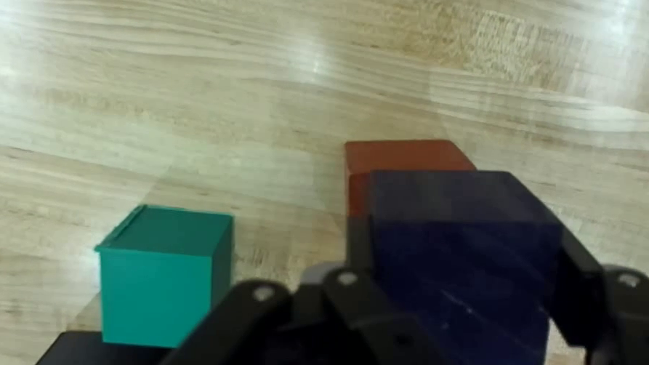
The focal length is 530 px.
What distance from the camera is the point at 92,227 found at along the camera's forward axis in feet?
0.86

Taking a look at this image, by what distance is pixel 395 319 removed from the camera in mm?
100

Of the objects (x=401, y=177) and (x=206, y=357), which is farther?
(x=401, y=177)

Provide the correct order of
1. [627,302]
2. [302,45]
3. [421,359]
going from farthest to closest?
[302,45], [627,302], [421,359]

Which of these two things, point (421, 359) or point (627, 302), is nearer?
point (421, 359)

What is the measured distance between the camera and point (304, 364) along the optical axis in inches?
4.55

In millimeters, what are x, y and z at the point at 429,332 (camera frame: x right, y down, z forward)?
(29, 41, 142)

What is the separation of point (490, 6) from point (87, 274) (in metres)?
0.23

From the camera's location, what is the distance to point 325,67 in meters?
0.23

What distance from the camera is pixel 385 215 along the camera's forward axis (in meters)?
0.14

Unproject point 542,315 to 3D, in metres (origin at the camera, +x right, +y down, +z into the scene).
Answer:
(0.058, 0.036, 0.139)

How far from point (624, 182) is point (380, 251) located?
16.8cm

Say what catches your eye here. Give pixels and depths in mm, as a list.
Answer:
- dark purple block (467, 278): 138 mm
- green block (155, 293): 219 mm
- orange block (402, 155): 223 mm

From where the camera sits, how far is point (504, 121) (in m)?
0.24

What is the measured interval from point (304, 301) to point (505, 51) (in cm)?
16.0

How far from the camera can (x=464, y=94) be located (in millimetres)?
236

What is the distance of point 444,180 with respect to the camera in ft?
0.55

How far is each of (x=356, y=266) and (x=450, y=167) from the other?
0.10 m
